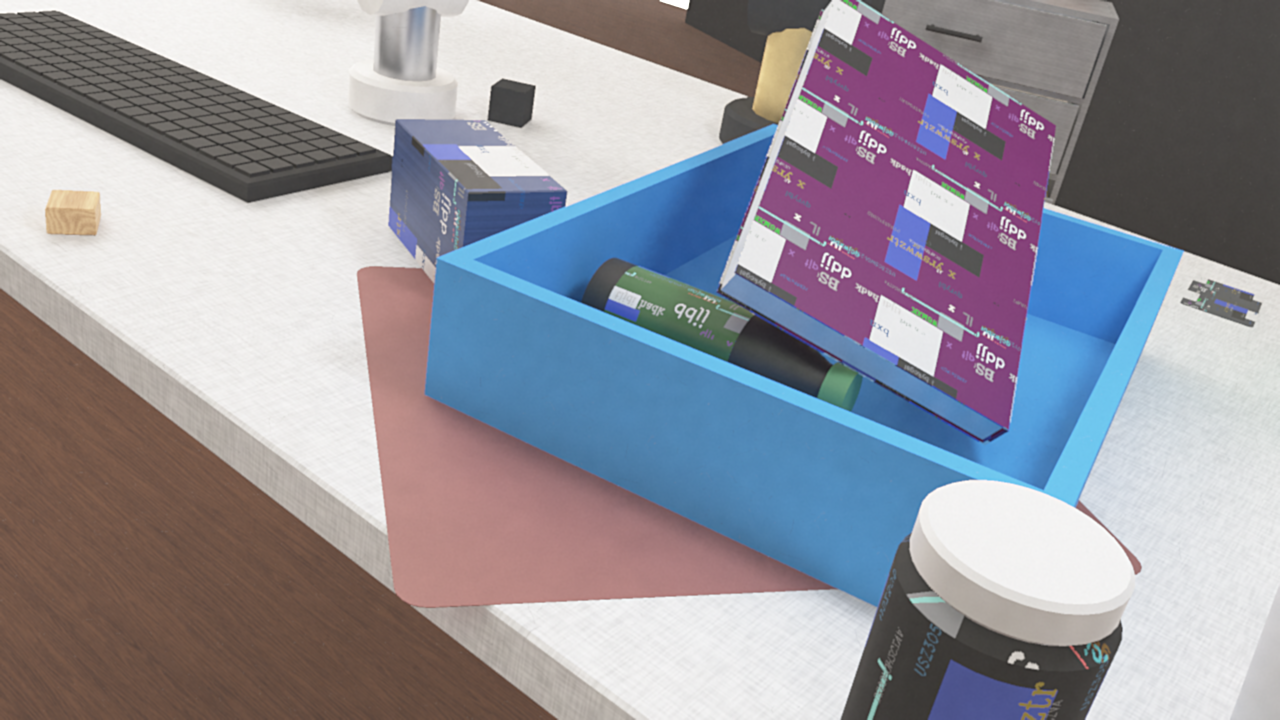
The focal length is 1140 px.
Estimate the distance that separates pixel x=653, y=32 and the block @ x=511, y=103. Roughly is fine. Looks like 450 centimetres.
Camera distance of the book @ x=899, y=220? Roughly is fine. Somewhere near 61 centimetres.
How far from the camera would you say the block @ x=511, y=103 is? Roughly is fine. I'd say 99 centimetres.
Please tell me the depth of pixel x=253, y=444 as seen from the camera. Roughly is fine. 52 centimetres, roughly.
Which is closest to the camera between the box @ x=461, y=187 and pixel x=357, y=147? The box @ x=461, y=187 is closest.
